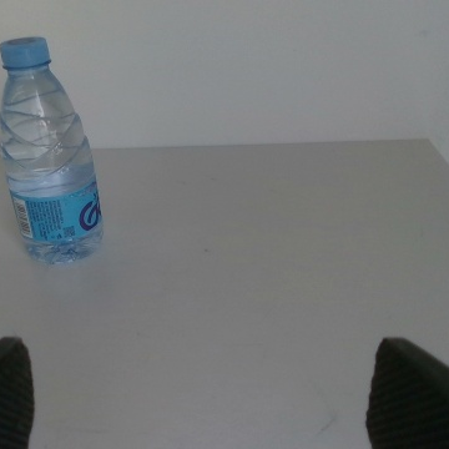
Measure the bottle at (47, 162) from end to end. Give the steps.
Real size ≈ 16.7 cm
Opposite edges: (20, 39), (70, 261)
Apparent size = √((70 − 20)² + (261 − 39)²) = 228 px
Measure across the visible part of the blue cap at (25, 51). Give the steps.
Real size ≈ 3.1 cm
Opposite edges: (1, 56), (47, 48)
Apparent size = √((47 − 1)² + (56 − 48)²) = 47 px
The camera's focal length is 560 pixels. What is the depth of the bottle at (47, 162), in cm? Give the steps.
Depth = focal length × real size ÷ apparent size = 560 × 16.7 ÷ 228 = 41.0 cm
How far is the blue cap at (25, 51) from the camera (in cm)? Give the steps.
Depth = focal length × real size ÷ apparent size = 560 × 3.1 ÷ 47 = 36.9 cm
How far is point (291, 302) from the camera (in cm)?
38.2
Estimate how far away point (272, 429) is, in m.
0.289
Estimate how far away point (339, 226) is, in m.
0.466
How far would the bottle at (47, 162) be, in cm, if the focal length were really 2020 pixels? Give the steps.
Depth = focal length × real size ÷ apparent size = 2020 × 16.7 ÷ 228 = 148.0 cm
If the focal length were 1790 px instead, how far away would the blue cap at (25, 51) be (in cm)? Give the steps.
Depth = focal length × real size ÷ apparent size = 1790 × 3.1 ÷ 47 = 118.1 cm
